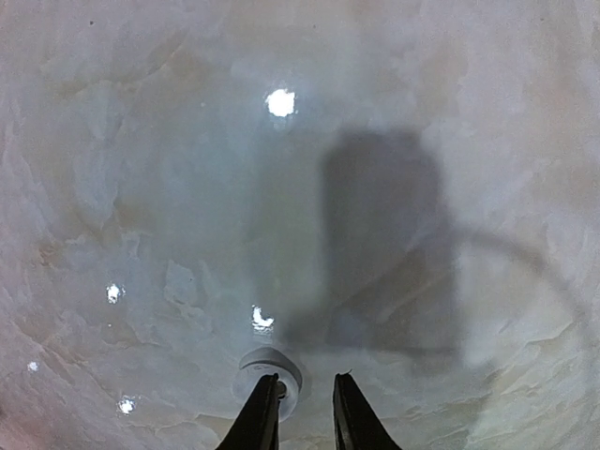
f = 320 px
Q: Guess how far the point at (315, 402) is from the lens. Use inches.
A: about 4.6 inches
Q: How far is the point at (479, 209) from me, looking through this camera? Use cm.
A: about 9.5 centimetres
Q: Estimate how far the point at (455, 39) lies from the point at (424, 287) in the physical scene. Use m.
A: about 0.084 metres
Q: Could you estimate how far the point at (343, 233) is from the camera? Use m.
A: about 0.101 metres
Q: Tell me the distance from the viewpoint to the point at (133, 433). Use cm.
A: about 13.7 centimetres
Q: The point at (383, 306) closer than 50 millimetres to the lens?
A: no
